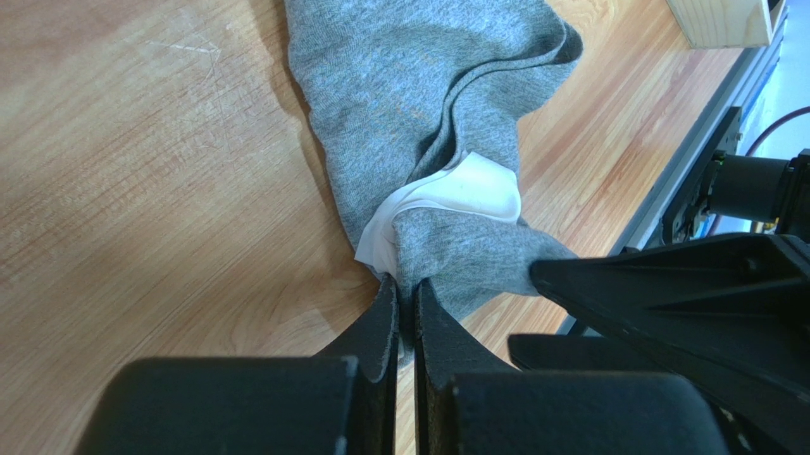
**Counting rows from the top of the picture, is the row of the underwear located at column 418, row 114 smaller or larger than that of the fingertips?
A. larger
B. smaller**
B

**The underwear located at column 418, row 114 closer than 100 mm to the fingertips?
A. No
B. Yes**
B

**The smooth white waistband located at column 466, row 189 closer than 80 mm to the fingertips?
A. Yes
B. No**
A

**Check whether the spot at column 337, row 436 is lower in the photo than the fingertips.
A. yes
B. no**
A

